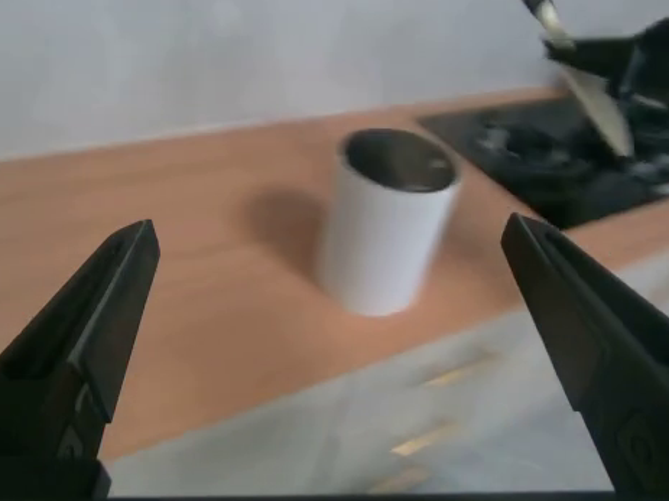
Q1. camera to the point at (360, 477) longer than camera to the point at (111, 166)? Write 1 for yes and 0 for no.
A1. 1

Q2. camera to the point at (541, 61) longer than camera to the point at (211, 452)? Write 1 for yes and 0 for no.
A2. 1

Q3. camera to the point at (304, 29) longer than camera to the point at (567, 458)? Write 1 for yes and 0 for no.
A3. 0

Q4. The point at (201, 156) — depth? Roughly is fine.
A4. 83 cm.

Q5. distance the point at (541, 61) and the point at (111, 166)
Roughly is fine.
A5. 113 cm.

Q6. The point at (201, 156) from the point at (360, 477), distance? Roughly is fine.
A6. 78 cm.

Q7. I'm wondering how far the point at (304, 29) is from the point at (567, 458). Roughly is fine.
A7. 134 cm.

